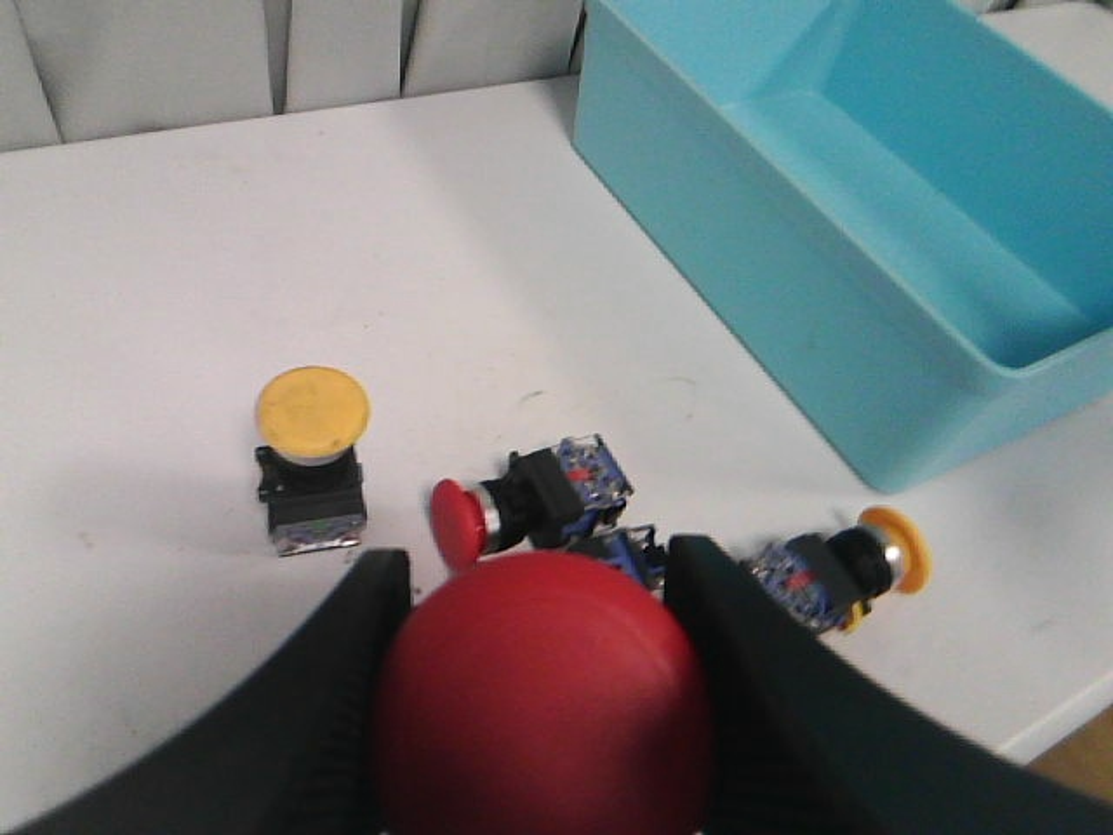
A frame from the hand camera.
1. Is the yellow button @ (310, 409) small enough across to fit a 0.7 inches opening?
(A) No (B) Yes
A
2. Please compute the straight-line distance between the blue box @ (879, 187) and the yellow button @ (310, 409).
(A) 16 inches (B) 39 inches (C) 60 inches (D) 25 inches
A
